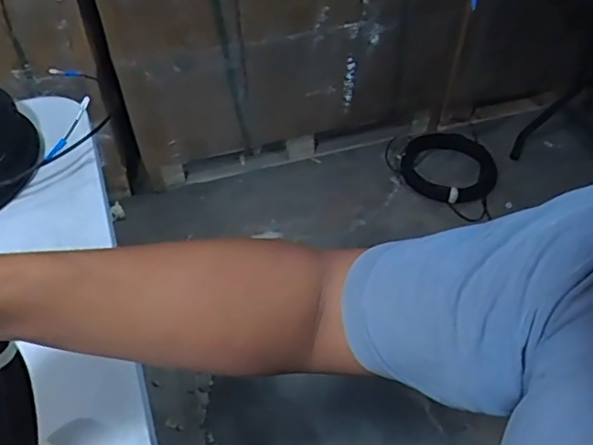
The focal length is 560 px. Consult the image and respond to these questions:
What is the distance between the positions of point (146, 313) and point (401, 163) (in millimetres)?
1529

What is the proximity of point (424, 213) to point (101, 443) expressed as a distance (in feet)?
4.22

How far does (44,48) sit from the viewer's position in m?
1.34

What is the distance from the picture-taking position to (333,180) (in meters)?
1.75

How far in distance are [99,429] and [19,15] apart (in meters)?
1.11

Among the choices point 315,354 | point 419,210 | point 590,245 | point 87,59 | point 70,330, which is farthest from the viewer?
point 419,210

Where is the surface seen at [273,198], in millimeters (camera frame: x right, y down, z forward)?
(-69, -72, 1670)

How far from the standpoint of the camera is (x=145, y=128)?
1.61 meters

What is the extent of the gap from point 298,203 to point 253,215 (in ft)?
0.46

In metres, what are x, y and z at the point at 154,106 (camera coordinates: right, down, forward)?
(-0.393, -0.320, 1.552)

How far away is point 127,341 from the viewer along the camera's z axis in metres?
0.33

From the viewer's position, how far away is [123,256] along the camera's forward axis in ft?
1.09

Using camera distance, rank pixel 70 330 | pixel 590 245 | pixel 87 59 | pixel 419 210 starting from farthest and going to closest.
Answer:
pixel 419 210, pixel 87 59, pixel 70 330, pixel 590 245

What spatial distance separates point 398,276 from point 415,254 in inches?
0.80

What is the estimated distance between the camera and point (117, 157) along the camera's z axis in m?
1.64

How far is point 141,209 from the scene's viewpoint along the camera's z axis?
1695 mm

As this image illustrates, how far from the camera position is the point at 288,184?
1.72 meters

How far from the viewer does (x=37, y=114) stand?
0.85 metres

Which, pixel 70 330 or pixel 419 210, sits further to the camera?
pixel 419 210

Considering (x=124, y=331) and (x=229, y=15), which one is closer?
(x=124, y=331)

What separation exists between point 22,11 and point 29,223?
811 millimetres

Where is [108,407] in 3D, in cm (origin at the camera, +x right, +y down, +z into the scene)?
(-17.3, 17.0, 51.5)

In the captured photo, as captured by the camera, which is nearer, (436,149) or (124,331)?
(124,331)
